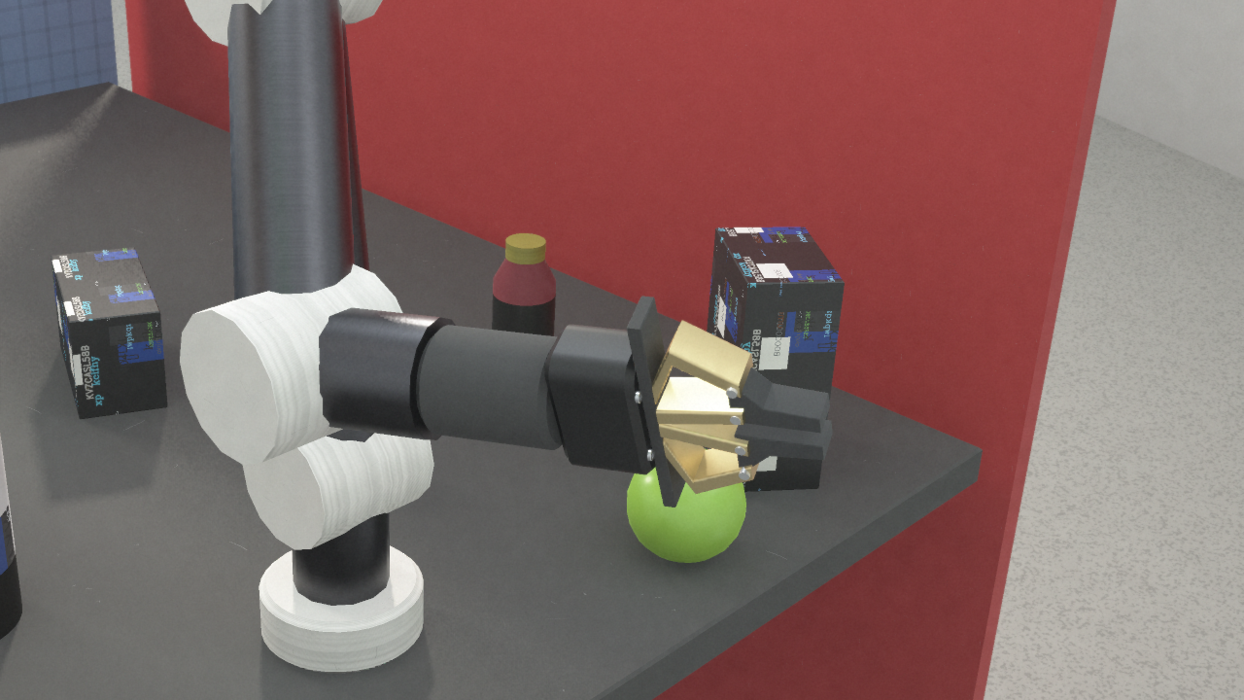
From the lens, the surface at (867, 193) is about 123.7 cm away.
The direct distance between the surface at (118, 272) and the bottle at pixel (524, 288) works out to 29.9 cm.
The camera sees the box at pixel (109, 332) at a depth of 113.0 cm.
